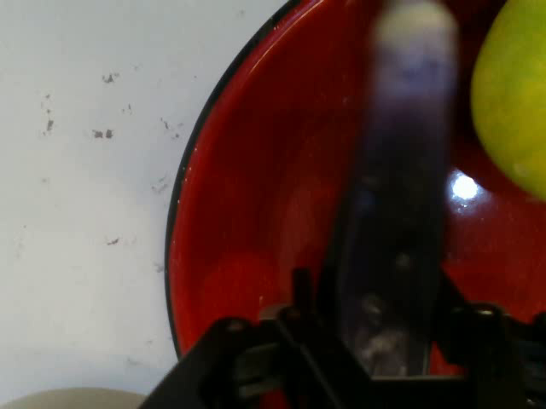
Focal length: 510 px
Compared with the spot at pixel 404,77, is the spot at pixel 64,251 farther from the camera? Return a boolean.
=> true
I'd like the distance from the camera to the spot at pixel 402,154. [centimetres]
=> 18.9 cm.
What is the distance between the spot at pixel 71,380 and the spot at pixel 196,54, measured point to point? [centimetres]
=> Straight line: 16.4 cm.
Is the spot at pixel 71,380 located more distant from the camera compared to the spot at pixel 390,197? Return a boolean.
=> true
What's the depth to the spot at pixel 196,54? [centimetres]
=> It's about 22.5 cm away.
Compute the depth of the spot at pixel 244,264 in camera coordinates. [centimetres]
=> Approximately 21.6 cm.
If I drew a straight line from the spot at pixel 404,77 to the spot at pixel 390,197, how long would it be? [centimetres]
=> The distance is about 4.4 cm.
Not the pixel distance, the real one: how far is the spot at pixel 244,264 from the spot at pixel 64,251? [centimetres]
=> About 9.0 cm, straight-line.
